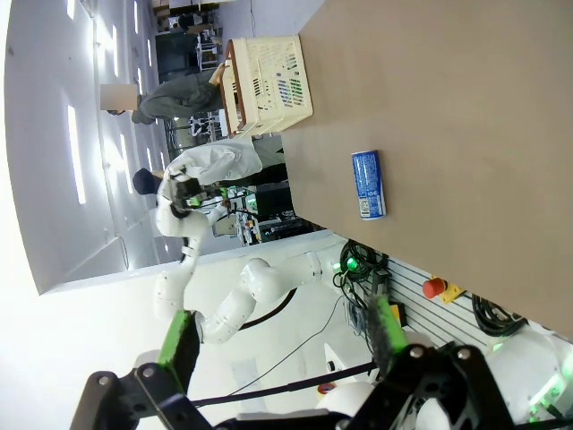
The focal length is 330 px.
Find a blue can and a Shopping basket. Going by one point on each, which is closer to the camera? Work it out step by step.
Blue can: at (367, 184), depth ~ 61.6 cm
Shopping basket: at (269, 81), depth ~ 84.7 cm
Comparison: 61.6 < 84.7
Answer: blue can
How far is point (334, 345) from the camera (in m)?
1.28
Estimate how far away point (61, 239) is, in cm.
217.8
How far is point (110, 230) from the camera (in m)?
3.24
